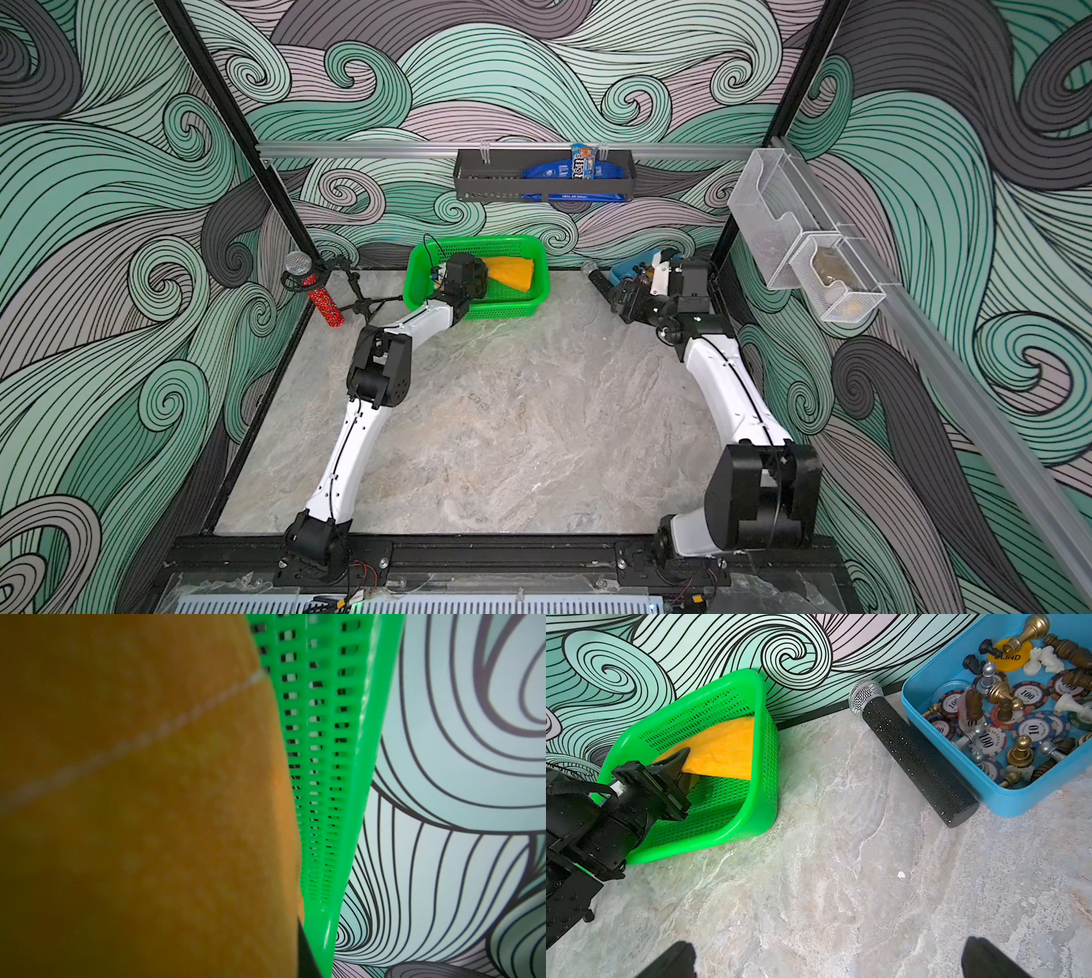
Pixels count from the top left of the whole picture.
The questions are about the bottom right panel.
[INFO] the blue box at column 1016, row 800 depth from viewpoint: 25 centimeters.
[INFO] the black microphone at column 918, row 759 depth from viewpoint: 31 centimeters.
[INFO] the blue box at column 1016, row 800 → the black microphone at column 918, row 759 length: 10 centimeters.
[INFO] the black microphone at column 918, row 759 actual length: 21 centimeters.
